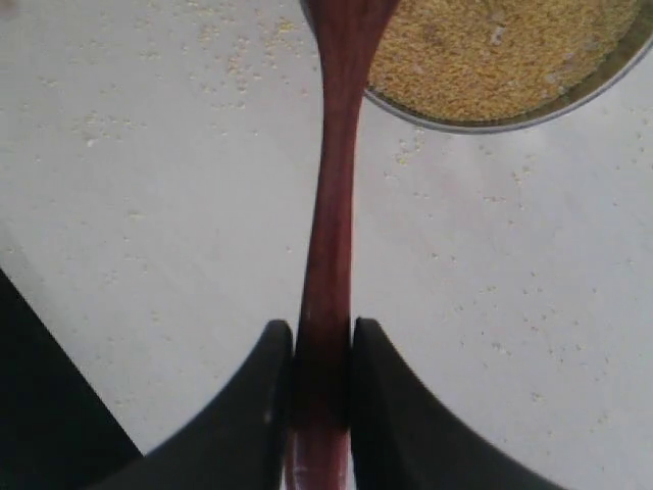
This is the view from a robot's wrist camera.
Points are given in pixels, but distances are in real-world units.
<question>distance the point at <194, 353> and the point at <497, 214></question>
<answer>19.2 cm</answer>
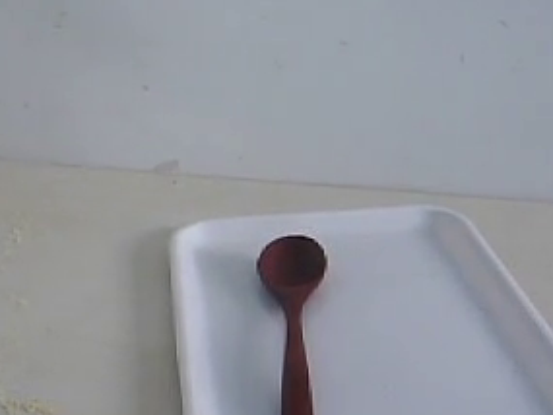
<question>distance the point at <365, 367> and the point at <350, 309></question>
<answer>5.7 cm</answer>
